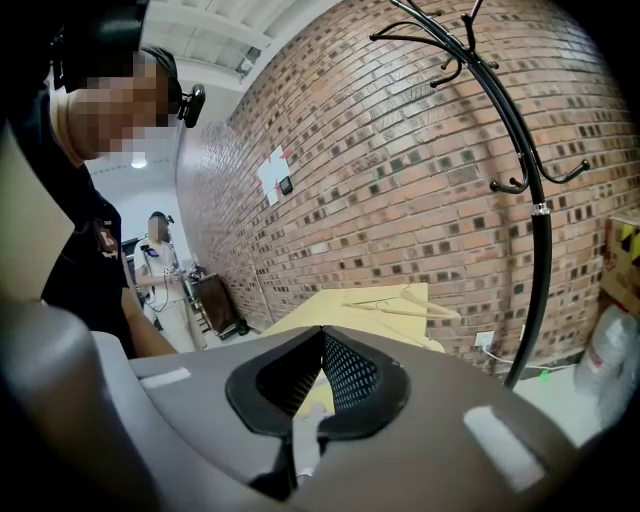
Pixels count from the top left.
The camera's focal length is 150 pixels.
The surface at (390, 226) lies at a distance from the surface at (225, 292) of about 109.3 inches.
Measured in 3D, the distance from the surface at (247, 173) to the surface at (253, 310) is 64.6 inches.
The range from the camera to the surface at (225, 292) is 93.3 inches.
